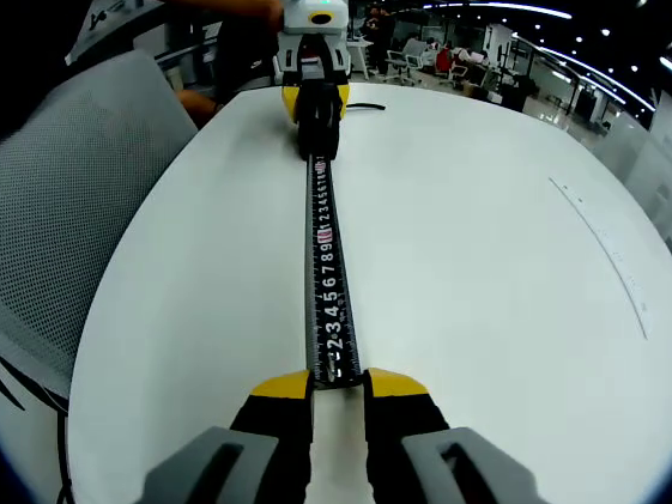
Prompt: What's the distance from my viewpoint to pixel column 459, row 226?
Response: 0.206 m.

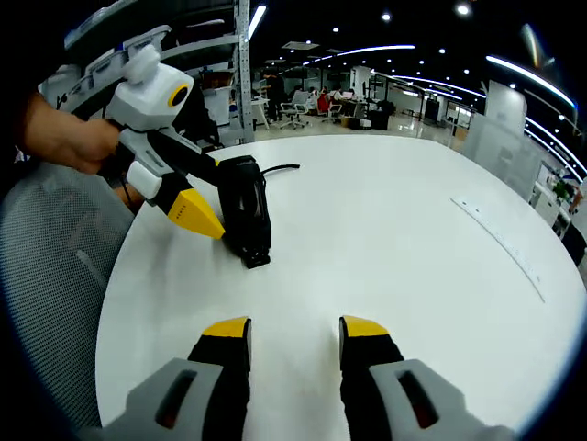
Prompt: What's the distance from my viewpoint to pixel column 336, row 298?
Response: 0.157 m.

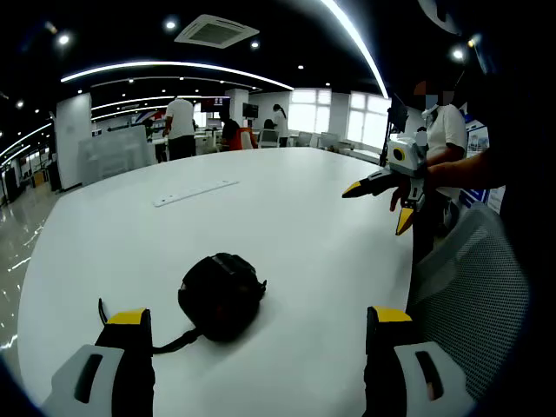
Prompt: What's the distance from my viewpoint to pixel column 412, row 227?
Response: 0.441 m.

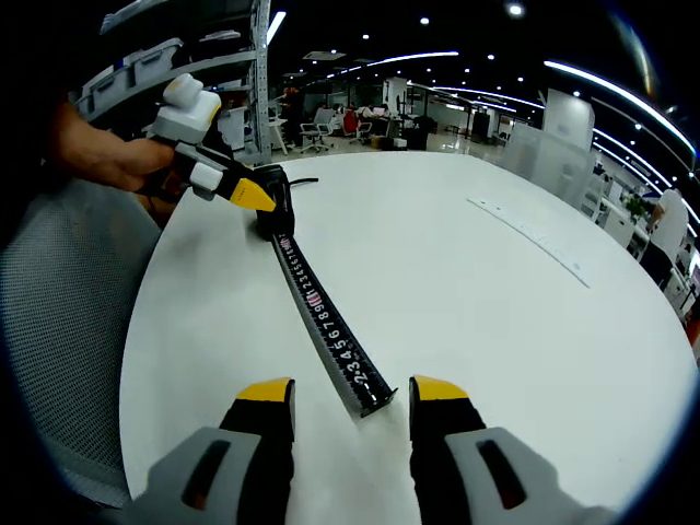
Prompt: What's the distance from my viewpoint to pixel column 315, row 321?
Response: 0.176 m.

